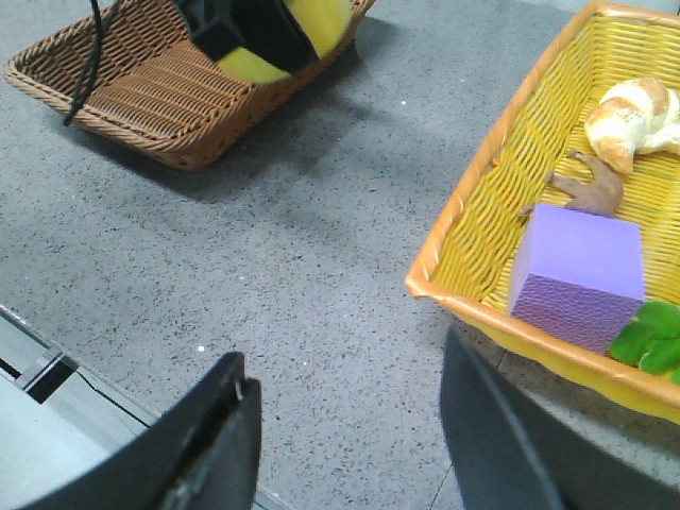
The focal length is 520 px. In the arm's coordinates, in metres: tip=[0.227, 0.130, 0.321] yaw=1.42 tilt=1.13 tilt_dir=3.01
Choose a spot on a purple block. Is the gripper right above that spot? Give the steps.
Purple block: pixel (579, 276)
Spot straight below the gripper: below the image
Error right in the image ≈ 0.122 m
Error up in the image ≈ 0.130 m
Image right, in the arm's axes = (cos(yaw), sin(yaw)) = (cos(1.42), sin(1.42)) = (0.150, 0.989)
Image up, in the arm's axes = (-sin(yaw), cos(yaw)) = (-0.989, 0.150)
Move = error right · image right + error up · image up = 0.122 · (0.150, 0.989) + 0.130 · (-0.989, 0.150) = (-0.110, 0.140) m
Goal = tip + move = (0.227, 0.130) + (-0.110, 0.140) = (0.117, 0.270) m
Length of the move = √((-0.110)² + 0.140²) = 0.178 m
Lined up (within 0.02 m)? 0.178 ≥ 0.02, so no
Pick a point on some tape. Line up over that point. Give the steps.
Tape: pixel (320, 23)
Spot straight below the gripper: below the image
Error right in the image ≈ -0.014 m
Error up in the image ≈ 0.274 m
Image right, in the arm's axes = (cos(yaw), sin(yaw)) = (cos(1.42), sin(1.42)) = (0.150, 0.989)
Image up, in the arm's axes = (-sin(yaw), cos(yaw)) = (-0.989, 0.150)
Move = error right · image right + error up · image up = -0.014 · (0.150, 0.989) + 0.274 · (-0.989, 0.150) = (-0.273, 0.027) m
Goal = tip + move = (0.227, 0.130) + (-0.273, 0.027) = (-0.046, 0.157) m
Length of the move = √((-0.273)² + 0.027²) = 0.274 m
Lined up already (within 0.02 m)? 0.274 ≥ 0.02, so no
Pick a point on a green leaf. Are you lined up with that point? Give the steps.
Green leaf: pixel (653, 335)
Spot straight below the gripper: below the image
Error right in the image ≈ 0.171 m
Error up in the image ≈ 0.117 m
Image right, in the arm's axes = (cos(yaw), sin(yaw)) = (cos(1.42), sin(1.42)) = (0.150, 0.989)
Image up, in the arm's axes = (-sin(yaw), cos(yaw)) = (-0.989, 0.150)
Move = error right · image right + error up · image up = 0.171 · (0.150, 0.989) + 0.117 · (-0.989, 0.150) = (-0.090, 0.187) m
Goal = tip + move = (0.227, 0.130) + (-0.090, 0.187) = (0.137, 0.317) m
Length of the move = √((-0.090)² + 0.187²) = 0.208 m
Lined up (within 0.02 m)? 0.208 ≥ 0.02, so no
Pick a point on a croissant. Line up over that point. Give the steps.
Croissant: pixel (638, 116)
Spot straight below the gripper: below the image
Error right in the image ≈ 0.226 m
Error up in the image ≈ 0.300 m
Image right, in the arm's axes = (cos(yaw), sin(yaw)) = (cos(1.42), sin(1.42)) = (0.150, 0.989)
Image up, in the arm's axes = (-sin(yaw), cos(yaw)) = (-0.989, 0.150)
Move = error right · image right + error up · image up = 0.226 · (0.150, 0.989) + 0.300 · (-0.989, 0.150) = (-0.263, 0.269) m
Goal = tip + move = (0.227, 0.130) + (-0.263, 0.269) = (-0.036, 0.399) m
Length of the move = √((-0.263)² + 0.269²) = 0.376 m
Lined up already (within 0.02 m)? 0.376 ≥ 0.02, so no
